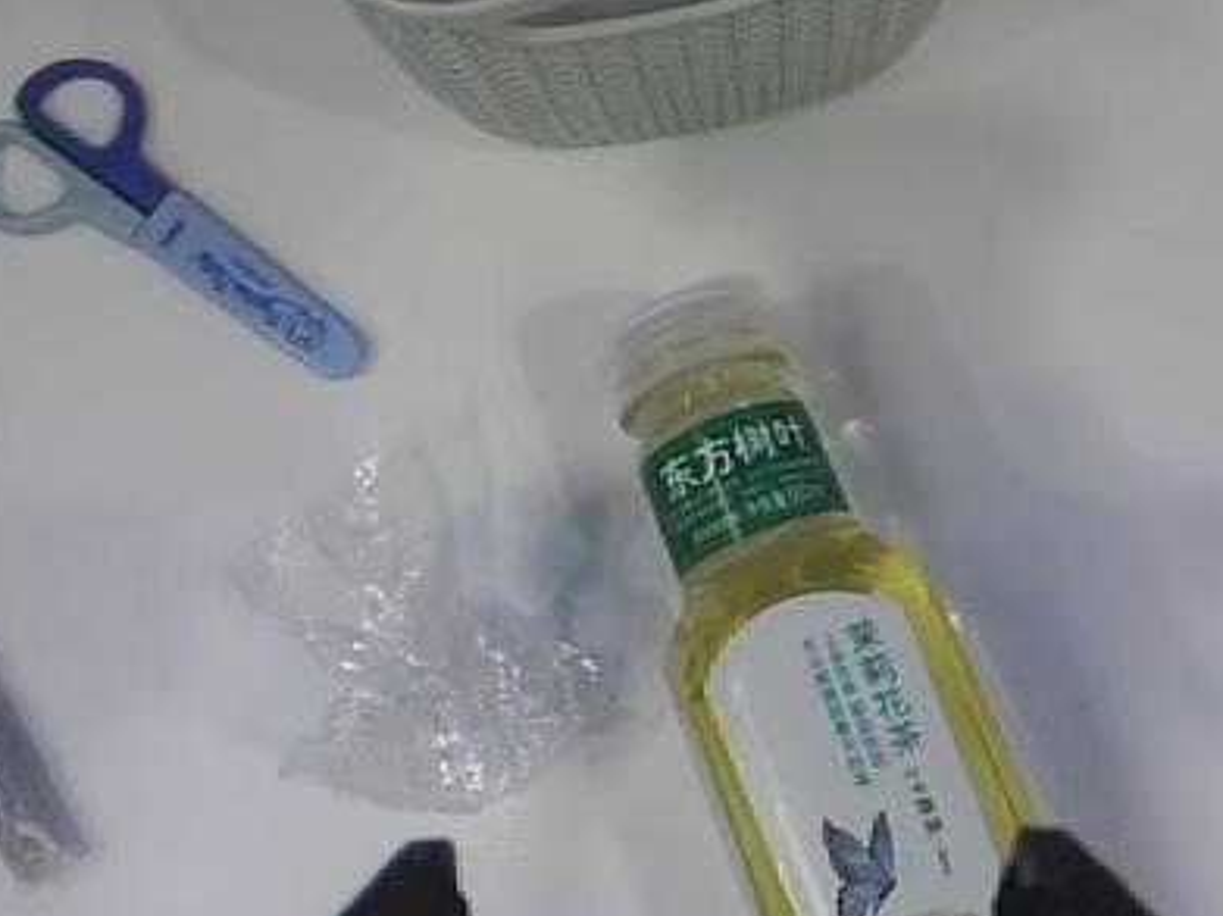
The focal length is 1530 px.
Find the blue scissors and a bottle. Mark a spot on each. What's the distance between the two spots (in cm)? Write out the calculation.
Blue scissors: at (170, 217), depth ≈ 39.6 cm
Bottle: at (824, 805), depth ≈ 29.7 cm
Gap in the image plane ≈ 21.1 cm
Depth gap = 39.6 - 29.7 = 9.9 cm
Straight-line distance = √(gap in the image plane² + depth gap²) = √(21.1² + 9.9²) = 23.3 cm
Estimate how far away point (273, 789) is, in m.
0.370
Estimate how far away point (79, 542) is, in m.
0.387
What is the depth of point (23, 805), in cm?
36.7
